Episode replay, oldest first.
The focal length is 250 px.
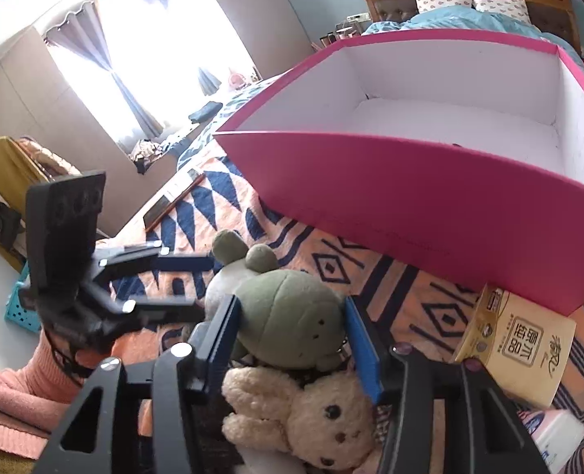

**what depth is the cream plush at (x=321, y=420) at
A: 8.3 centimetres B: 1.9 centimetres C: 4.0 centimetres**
A: 8.3 centimetres

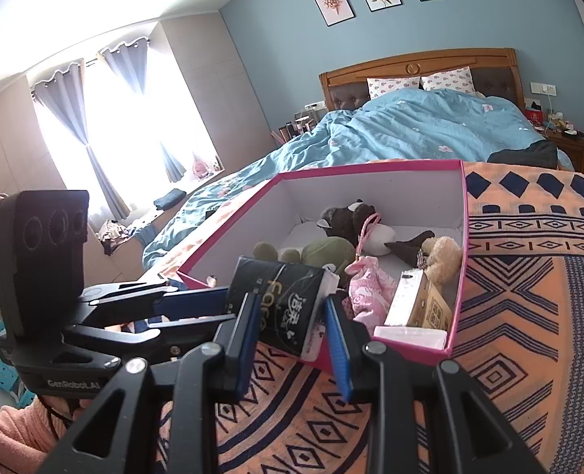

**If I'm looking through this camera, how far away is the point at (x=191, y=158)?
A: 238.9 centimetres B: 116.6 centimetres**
A: 238.9 centimetres

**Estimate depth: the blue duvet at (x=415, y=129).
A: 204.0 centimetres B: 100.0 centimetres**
B: 100.0 centimetres

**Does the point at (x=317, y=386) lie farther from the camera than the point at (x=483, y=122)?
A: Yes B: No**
B: No

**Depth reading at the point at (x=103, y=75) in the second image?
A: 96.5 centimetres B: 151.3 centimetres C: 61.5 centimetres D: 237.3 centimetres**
B: 151.3 centimetres

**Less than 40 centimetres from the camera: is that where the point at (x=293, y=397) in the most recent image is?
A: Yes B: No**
A: Yes

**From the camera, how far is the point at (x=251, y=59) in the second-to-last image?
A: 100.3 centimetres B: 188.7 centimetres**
B: 188.7 centimetres

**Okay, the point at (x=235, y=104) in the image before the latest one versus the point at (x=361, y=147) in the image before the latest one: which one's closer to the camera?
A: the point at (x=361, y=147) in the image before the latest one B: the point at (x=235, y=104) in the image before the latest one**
A: the point at (x=361, y=147) in the image before the latest one

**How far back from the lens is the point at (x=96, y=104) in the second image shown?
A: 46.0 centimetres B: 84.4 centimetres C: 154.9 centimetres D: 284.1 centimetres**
C: 154.9 centimetres

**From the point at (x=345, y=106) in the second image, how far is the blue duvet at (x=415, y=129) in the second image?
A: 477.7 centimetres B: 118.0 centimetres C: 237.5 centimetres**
B: 118.0 centimetres

